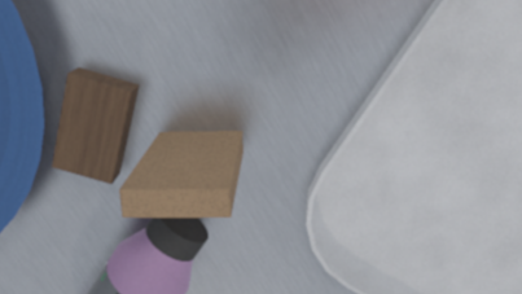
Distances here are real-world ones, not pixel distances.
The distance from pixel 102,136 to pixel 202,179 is 0.078 m.
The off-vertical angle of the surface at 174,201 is 90 deg.
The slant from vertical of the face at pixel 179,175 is 0 deg.
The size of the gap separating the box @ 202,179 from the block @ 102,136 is 0.015 m.
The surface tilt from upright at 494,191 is 90 deg.
